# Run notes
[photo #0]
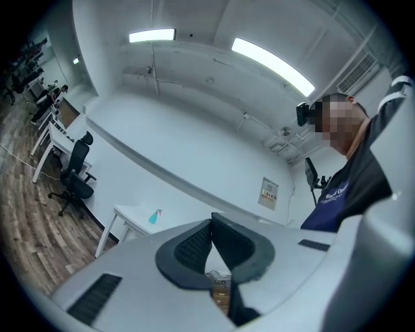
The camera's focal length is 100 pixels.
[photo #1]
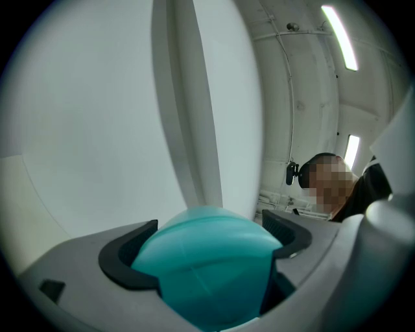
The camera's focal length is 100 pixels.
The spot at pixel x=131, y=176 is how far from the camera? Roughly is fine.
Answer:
~0.3 meters
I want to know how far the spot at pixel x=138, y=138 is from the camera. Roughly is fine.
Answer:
~0.3 meters
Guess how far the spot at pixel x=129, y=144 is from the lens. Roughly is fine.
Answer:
~0.3 meters
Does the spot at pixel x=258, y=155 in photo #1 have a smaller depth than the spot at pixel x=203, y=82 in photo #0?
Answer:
yes
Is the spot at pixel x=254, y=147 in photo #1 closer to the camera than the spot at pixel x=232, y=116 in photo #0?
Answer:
yes
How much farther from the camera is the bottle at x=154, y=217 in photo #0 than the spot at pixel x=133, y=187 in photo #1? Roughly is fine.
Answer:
0.7 meters
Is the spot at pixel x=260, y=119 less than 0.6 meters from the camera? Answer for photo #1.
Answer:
no
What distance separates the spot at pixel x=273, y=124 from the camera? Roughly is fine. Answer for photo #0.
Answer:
~1.8 meters
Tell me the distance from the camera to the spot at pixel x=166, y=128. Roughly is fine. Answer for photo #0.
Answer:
~1.7 meters
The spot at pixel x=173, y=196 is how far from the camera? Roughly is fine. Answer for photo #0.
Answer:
~1.4 meters
